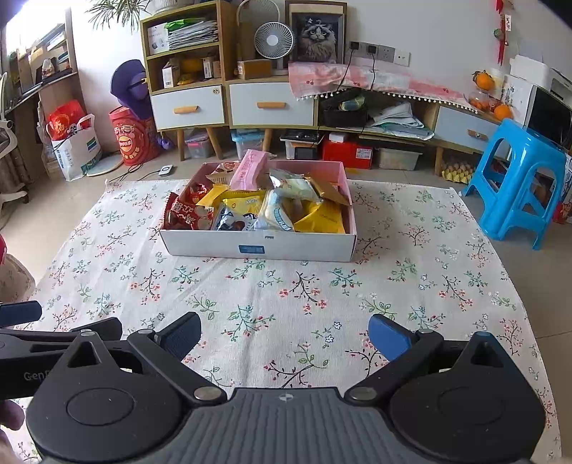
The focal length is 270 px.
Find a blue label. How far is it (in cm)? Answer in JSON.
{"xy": [245, 248], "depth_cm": 32.5}
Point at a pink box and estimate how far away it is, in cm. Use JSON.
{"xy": [217, 243], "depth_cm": 32.5}
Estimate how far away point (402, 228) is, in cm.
38.6
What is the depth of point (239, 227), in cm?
32.1
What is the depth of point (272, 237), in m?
0.307
